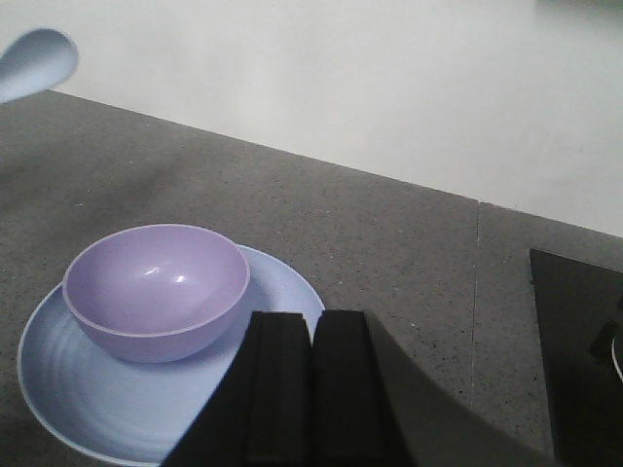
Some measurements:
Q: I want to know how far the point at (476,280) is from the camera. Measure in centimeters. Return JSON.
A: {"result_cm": 51.8}
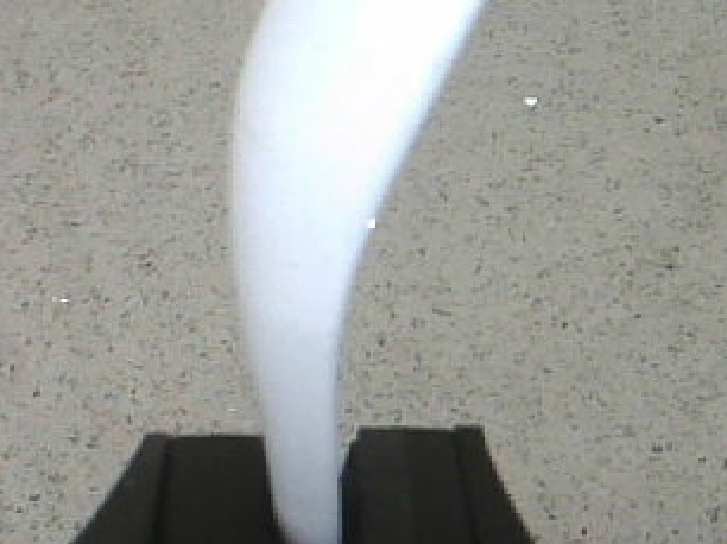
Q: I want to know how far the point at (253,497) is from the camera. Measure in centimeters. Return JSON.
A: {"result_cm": 10.1}
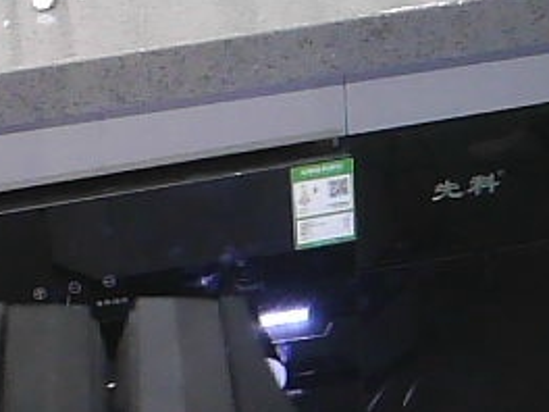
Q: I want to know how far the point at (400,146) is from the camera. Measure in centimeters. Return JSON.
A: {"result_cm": 75.7}
